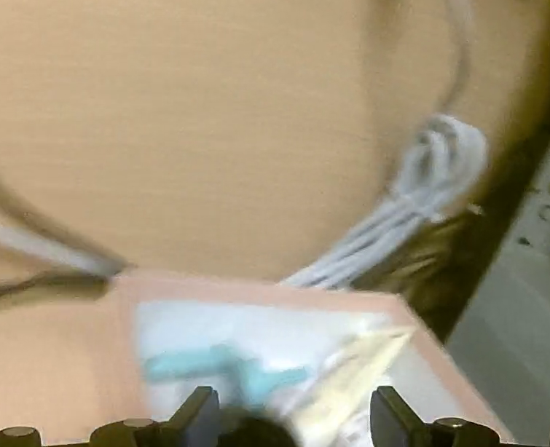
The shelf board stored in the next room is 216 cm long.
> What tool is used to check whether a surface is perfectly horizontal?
A spirit level
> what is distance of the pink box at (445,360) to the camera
about 31.9 centimeters
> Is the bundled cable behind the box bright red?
No, the bundled cable is white or light grey.
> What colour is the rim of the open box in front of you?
Pale pink
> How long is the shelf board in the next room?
The shelf board is 216 cm long.
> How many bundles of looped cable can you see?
One
